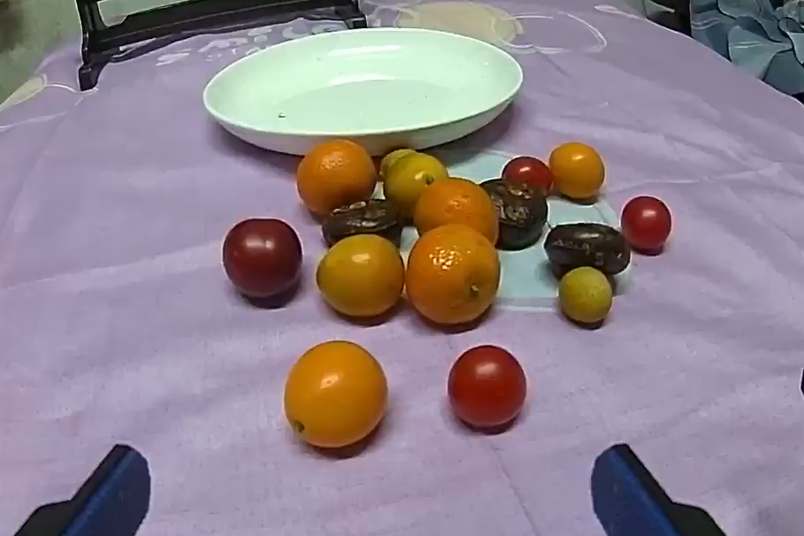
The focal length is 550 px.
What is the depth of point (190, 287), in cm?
27.2
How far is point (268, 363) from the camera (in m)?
0.230
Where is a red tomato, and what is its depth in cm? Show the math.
Pixel: (488, 379)
Edge pixels: (486, 345), (486, 430)
Size in the image = 430 - 345 = 85 px
Real size ~ 3.1 cm
Depth = focal length * real size / size in the image = 550 * 3.1 / 85 = 20.1 cm
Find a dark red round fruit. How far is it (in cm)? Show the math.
Pixel: (262, 256)
Edge pixels: (261, 218), (261, 297)
Size in the image = 297 - 218 = 79 px
Real size ~ 3.7 cm
Depth = focal length * real size / size in the image = 550 * 3.7 / 79 = 25.8 cm
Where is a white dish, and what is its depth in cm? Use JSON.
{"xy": [385, 88], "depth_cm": 44.9}
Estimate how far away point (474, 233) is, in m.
0.231
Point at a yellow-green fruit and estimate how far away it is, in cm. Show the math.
Pixel: (586, 295)
Edge pixels: (585, 267), (585, 324)
Size in the image = 324 - 267 = 57 px
Real size ~ 2.5 cm
Depth = focal length * real size / size in the image = 550 * 2.5 / 57 = 24.1 cm
